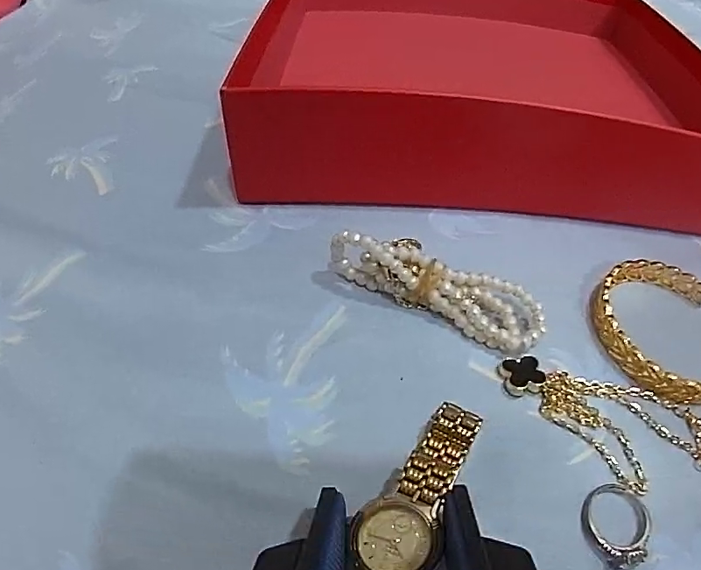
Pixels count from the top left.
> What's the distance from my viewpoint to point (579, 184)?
0.189 metres
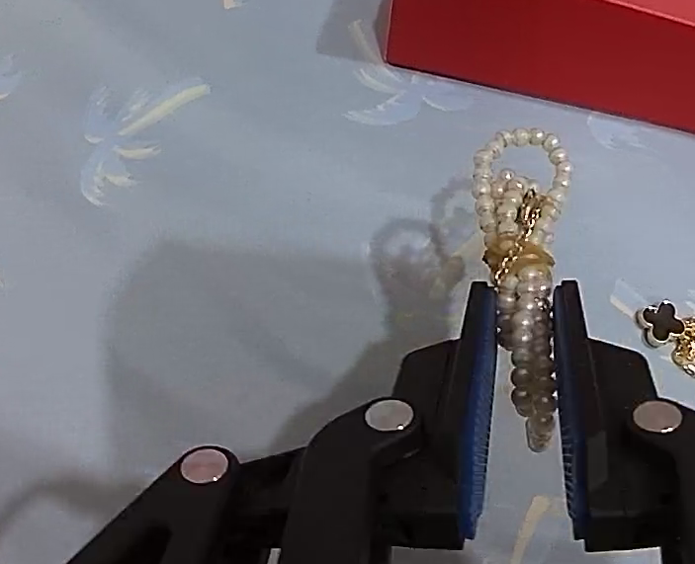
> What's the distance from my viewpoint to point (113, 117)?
0.185 metres
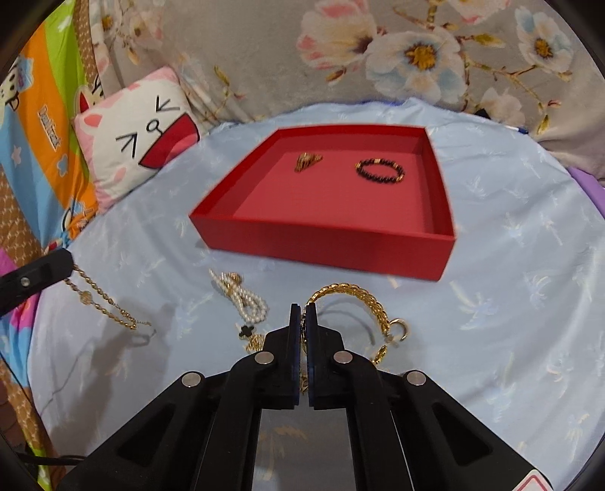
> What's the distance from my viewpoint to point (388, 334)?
0.149 metres
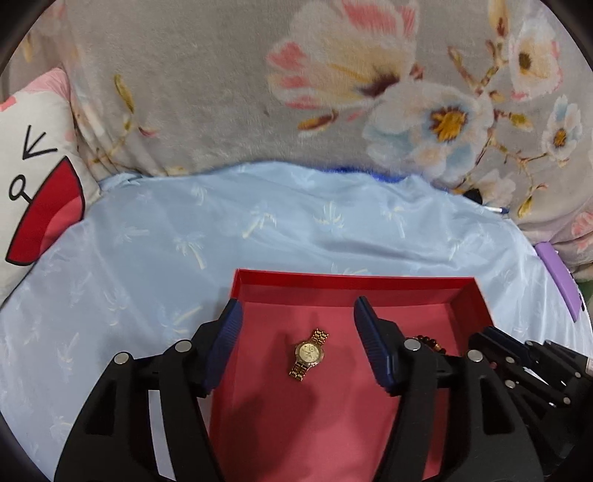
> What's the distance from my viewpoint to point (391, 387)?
0.062 metres
